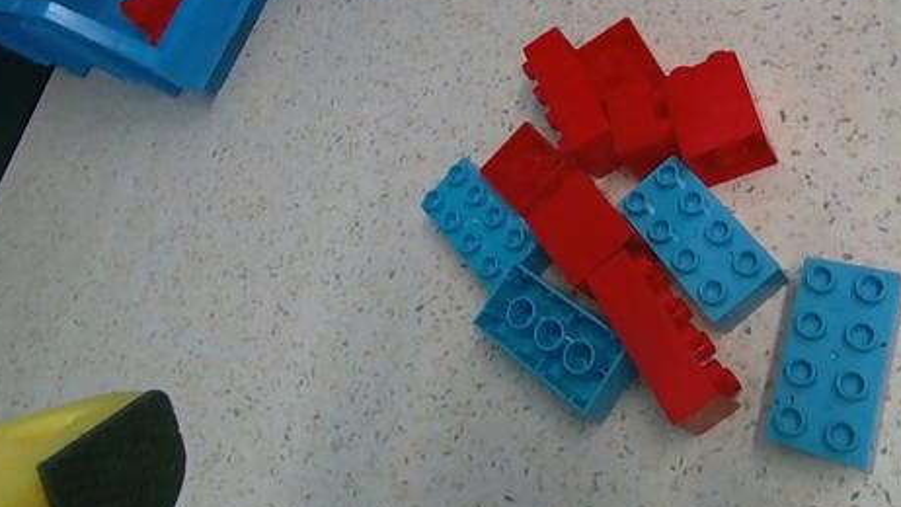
<question>Pushing the light blue brick located at (716, 260) rightward: does that bring it nearer the image centre?</question>
<answer>no</answer>
<question>Suppose the planner mirrors the frame horizontally. Which side, right or left, holds the red lego located at (720, 137)?</question>
<answer>left</answer>
